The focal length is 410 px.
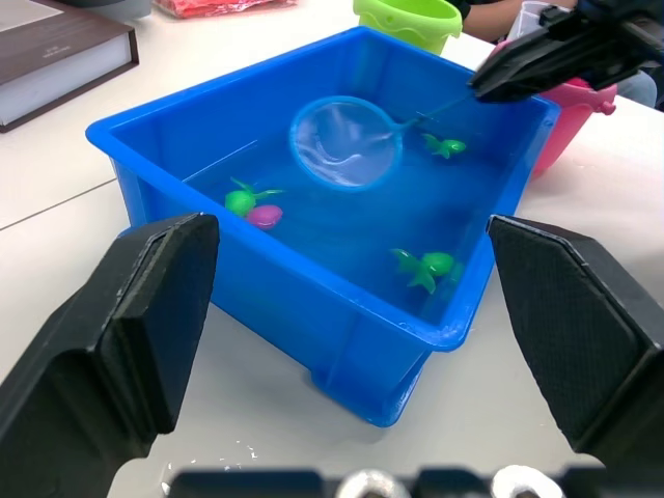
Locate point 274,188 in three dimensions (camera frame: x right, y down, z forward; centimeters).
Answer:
(-3.8, -4.0, 27.5)

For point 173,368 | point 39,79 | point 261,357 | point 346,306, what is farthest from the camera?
point 39,79

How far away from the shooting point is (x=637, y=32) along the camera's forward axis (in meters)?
0.211

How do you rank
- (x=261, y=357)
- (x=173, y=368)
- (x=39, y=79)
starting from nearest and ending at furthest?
(x=173, y=368) → (x=261, y=357) → (x=39, y=79)

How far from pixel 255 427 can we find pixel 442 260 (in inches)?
5.44

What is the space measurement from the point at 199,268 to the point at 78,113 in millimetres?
338

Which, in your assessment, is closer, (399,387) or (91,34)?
(399,387)

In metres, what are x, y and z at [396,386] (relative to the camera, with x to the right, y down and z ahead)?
(0.030, 0.063, 0.186)

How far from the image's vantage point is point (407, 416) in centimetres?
20.3

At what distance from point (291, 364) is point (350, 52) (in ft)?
0.868

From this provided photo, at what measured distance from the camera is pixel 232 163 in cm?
27.8

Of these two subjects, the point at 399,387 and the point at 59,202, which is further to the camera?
the point at 59,202

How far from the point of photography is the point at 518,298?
0.085 meters

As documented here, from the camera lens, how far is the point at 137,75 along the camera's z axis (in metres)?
0.405

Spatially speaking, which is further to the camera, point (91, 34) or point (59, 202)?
point (91, 34)

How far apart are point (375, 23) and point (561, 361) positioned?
368mm

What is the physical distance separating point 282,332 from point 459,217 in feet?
0.545

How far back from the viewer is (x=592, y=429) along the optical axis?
0.211 ft

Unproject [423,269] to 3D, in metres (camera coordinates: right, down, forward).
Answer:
(0.055, 0.013, 0.241)

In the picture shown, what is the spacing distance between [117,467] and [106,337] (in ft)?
0.082

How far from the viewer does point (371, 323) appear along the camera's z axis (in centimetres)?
15.8

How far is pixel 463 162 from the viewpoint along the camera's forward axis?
363 millimetres

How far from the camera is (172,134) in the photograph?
0.749 ft
